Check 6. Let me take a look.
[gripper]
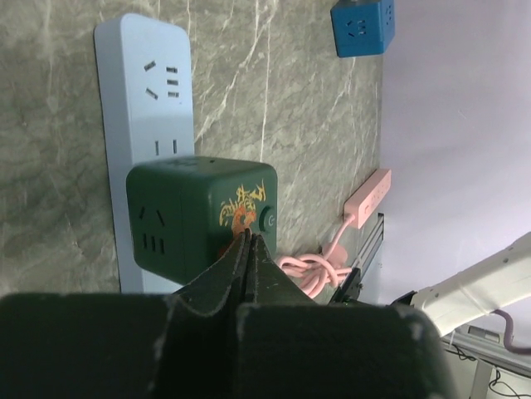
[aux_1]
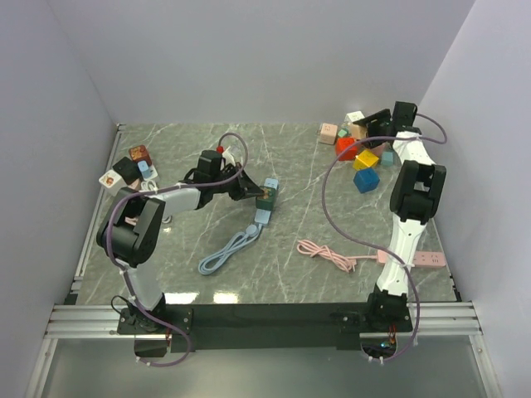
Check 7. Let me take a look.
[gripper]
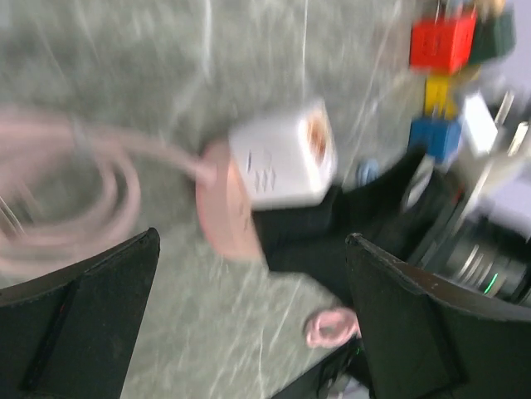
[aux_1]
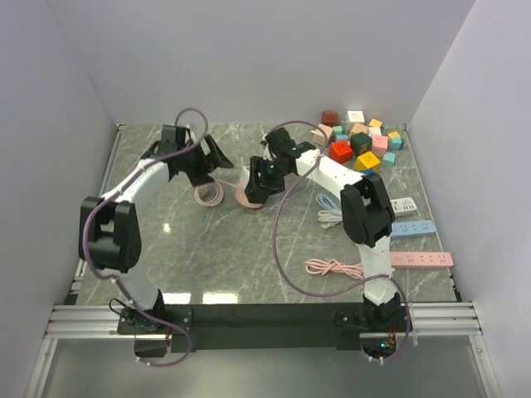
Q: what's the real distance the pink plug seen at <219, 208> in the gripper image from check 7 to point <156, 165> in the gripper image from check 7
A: About 6.1 centimeters.
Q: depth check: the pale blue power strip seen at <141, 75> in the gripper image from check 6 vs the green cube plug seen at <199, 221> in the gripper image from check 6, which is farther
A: My answer is the pale blue power strip.
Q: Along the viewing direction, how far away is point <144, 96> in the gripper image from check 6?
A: The camera is 16.4 centimeters from point <144, 96> in the gripper image from check 6.
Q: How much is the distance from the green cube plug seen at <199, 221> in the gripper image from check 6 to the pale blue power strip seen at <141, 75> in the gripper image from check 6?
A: approx 8.2 centimeters
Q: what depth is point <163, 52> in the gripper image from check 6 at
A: Depth: 16.9 centimeters.
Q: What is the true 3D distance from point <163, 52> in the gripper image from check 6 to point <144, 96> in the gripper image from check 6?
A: Approximately 2.6 centimeters.
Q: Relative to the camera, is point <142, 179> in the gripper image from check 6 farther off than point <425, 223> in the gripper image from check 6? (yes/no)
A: no
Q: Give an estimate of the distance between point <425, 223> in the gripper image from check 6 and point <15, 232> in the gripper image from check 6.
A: I'd say 73.8 centimeters.
